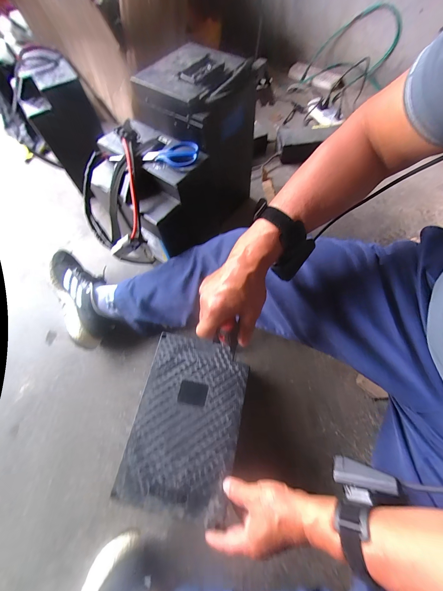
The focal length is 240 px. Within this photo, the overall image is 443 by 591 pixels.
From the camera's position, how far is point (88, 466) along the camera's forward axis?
1.679ft

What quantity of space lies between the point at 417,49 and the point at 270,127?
21.90 inches

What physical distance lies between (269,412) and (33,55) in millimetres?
1058

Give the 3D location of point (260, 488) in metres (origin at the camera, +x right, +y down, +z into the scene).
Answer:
(0.052, 0.257, 0.326)

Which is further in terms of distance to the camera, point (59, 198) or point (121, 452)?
point (59, 198)

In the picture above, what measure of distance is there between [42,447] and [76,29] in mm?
1177

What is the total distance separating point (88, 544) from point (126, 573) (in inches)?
4.78

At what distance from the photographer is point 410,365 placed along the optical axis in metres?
0.33

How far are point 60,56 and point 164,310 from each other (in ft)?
2.36

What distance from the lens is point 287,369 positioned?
1.897 feet

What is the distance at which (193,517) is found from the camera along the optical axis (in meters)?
0.35

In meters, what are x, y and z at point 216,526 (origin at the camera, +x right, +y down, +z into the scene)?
(-0.008, 0.329, 0.348)

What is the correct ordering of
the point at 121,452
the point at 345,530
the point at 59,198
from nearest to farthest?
the point at 345,530 → the point at 121,452 → the point at 59,198

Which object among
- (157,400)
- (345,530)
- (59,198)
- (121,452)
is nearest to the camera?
(345,530)

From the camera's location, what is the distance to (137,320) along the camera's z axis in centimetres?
56.9

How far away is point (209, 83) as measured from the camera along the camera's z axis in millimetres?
477

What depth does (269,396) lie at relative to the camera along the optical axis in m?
0.56

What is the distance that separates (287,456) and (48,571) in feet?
1.62

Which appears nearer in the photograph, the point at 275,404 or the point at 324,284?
the point at 324,284

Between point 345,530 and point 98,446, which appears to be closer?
point 345,530

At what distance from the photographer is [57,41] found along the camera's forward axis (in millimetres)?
818

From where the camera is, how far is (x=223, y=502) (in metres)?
0.37

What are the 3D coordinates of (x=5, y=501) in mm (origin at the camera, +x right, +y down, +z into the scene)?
(-436, 417, 496)
